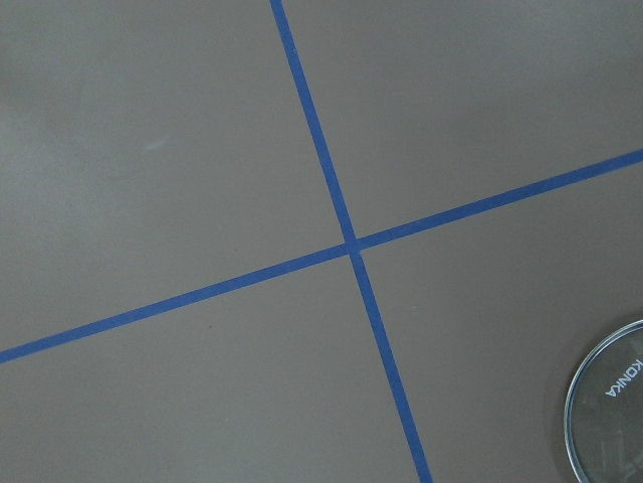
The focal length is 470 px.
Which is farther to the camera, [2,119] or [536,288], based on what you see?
[2,119]

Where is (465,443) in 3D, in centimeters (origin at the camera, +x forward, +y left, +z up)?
(38.1, -11.8, -16.3)

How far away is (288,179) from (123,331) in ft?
0.654

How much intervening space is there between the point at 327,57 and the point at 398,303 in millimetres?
225

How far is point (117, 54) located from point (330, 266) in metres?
0.280

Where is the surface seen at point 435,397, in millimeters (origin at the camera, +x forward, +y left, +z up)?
(386, -94, -128)

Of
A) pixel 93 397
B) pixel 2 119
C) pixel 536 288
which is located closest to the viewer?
pixel 536 288

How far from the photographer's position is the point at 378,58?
41.1 cm

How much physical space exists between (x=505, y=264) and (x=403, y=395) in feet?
0.456

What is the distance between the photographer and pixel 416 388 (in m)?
0.388

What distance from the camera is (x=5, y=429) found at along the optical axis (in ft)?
1.367

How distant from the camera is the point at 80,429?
16.17 inches

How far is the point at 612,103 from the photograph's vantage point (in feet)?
1.281

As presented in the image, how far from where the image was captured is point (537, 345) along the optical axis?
382 mm

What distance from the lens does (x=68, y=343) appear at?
417 mm

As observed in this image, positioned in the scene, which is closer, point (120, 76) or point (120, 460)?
point (120, 460)

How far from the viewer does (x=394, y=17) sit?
0.413 metres

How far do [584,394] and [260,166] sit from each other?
329 mm

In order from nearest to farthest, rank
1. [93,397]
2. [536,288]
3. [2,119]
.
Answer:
1. [536,288]
2. [93,397]
3. [2,119]

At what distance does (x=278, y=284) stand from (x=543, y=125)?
0.262 metres

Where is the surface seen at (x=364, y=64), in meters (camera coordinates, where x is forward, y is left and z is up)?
(0.412, -0.038, 0.158)

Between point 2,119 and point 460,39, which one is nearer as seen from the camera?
point 460,39

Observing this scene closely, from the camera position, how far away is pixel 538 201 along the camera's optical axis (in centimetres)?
39.0
